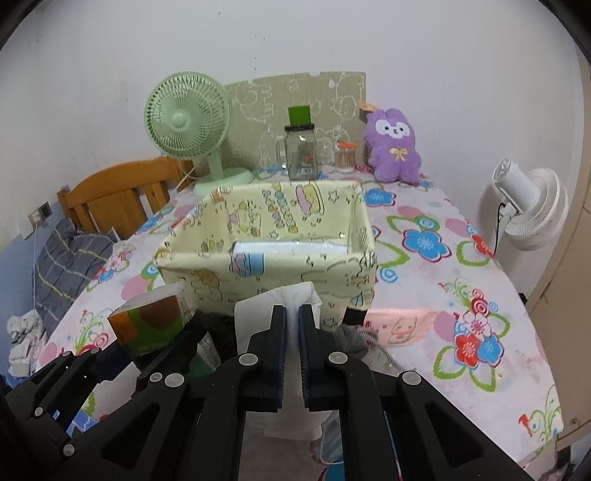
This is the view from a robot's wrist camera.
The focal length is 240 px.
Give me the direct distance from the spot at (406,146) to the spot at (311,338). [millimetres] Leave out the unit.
559

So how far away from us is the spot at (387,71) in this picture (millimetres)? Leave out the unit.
496

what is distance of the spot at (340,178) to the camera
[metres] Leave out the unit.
0.571

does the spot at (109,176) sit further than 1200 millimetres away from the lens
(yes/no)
no

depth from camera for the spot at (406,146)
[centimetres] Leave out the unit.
50.0

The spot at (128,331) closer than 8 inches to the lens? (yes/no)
yes

